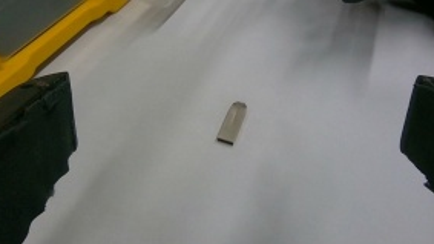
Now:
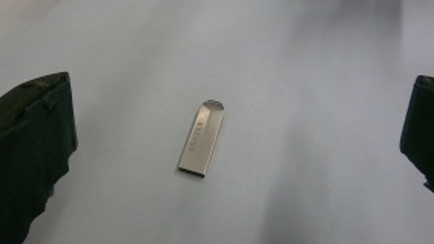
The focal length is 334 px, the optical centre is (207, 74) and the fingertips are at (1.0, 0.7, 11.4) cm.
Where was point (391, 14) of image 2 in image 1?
[365, 54]
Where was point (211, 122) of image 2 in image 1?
[238, 114]
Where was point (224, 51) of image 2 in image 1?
[248, 73]
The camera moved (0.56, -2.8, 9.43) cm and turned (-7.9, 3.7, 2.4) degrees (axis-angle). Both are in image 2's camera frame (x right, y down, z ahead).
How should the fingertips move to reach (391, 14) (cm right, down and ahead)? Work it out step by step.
In image 1: (365, 54)
Lens distortion: small
With the camera's turn undone = (365, 54) rotated by (7.9, -3.7, -2.4) degrees = (340, 2)
Parallax in x = 340 − 391 = -51 px
Pixels from centre = 340 − 207 = 133 px
Depth = (focal length × move right − pixels from centre × move ahead) ÷ parallax = (334 × 0.56 − 133 × 9.43) ÷ (-51) = (187.04 − 1254.19) ÷ (-51) = -1067.15 ÷ (-51) = 20.9 cm
Right of the camera = (x − centre x) × depth ÷ focal length = (391 − 207) × 20.9 ÷ 334 = 11.5 cm
Down from the camera = (y − centre y) × depth ÷ focal length = (14 − 74) × 20.9 ÷ 334 = -3.8 cm
Offset = (right, down, depth) − fingertips = (11.5, -3.8, 20.9) − (1.0, 0.7, 11.4) = (10.5, -4.5, 9.5) cm
Between the fingers? no
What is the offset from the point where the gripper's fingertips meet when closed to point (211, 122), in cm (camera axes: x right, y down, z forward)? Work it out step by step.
In image 1: (238, 114)
Lens distortion: small
With the camera's turn undone = (238, 114) rotated by (7.9, -3.7, -2.4) degrees = (217, 67)
Parallax in y = 67 − 122 = -55 px
Pixels from centre = 67 − 74 = -7 px
Depth = (focal length × move down − pixels from centre × move ahead) ÷ parallax = (334 × (-2.8) − (-7) × 9.43) ÷ (-55) = (-935.2 − (-66.01)) ÷ (-55) = -869.19 ÷ (-55) = 15.8 cm
Right of the camera = (x − centre x) × depth ÷ focal length = (211 − 207) × 15.8 ÷ 334 = 0.2 cm
Down from the camera = (y − centre y) × depth ÷ focal length = (122 − 74) × 15.8 ÷ 334 = 2.3 cm
Offset = (right, down, depth) − fingertips = (0.2, 2.3, 15.8) − (1.0, 0.7, 11.4) = (-0.8, 1.6, 4.4) cm
Between the fingers? no
